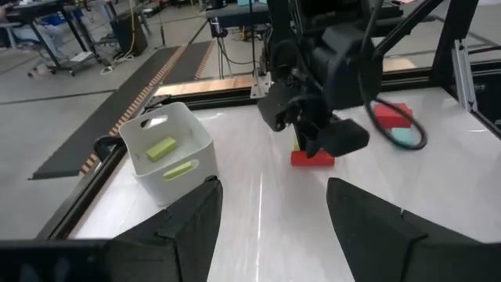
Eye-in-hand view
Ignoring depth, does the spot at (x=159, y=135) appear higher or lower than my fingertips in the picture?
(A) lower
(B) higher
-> B
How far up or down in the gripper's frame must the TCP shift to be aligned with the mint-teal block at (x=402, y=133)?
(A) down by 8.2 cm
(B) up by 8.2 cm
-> A
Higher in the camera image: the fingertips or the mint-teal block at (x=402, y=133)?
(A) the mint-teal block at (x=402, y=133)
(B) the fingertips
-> A
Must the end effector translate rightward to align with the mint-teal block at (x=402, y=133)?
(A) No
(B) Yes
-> B
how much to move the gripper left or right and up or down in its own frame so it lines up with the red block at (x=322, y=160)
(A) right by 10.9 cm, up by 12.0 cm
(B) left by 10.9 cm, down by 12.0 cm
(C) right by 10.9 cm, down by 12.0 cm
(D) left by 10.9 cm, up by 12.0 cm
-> C
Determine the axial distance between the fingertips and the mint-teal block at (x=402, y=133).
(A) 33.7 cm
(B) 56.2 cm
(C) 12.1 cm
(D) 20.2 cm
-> A
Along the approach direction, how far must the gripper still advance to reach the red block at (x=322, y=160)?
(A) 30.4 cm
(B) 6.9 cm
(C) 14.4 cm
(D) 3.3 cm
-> A
